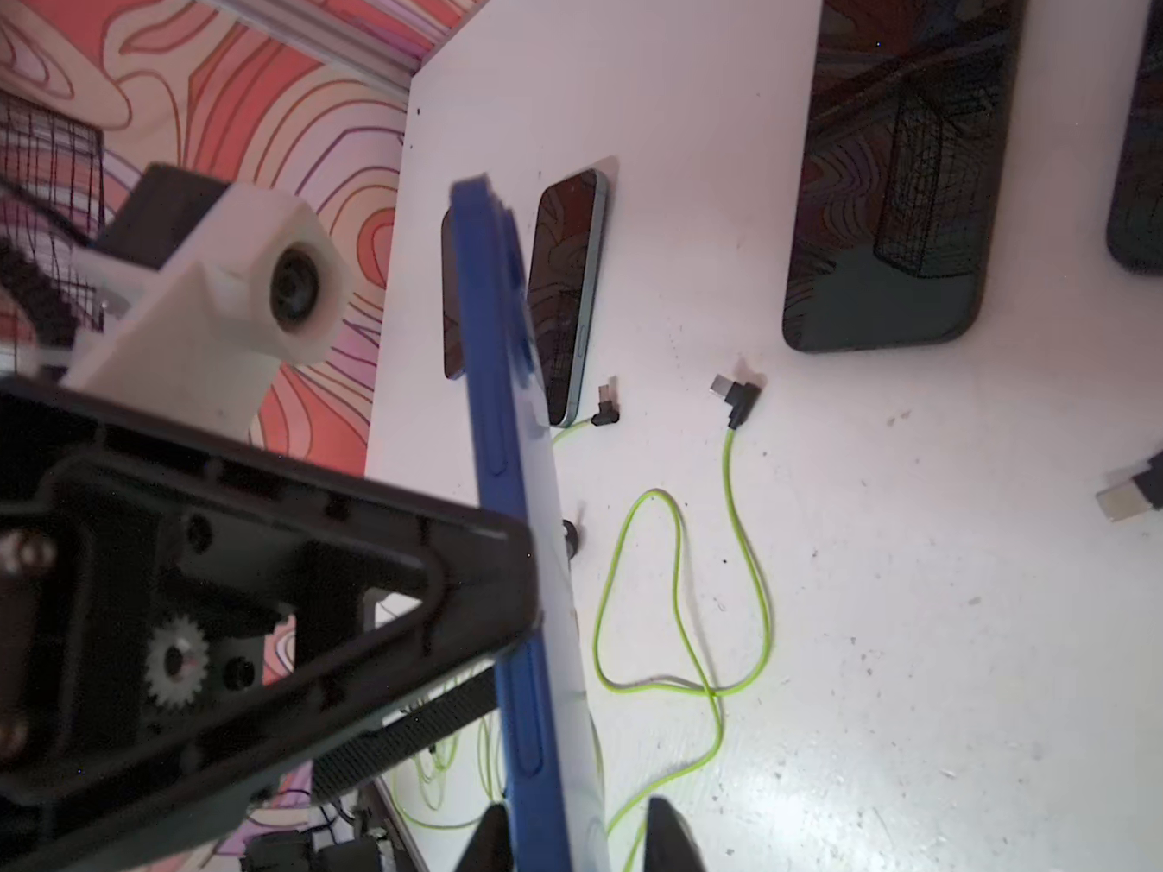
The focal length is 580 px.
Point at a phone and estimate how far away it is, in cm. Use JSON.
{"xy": [917, 52], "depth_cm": 21.1}
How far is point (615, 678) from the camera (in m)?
0.33
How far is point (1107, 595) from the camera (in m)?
0.17
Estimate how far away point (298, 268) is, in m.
0.15
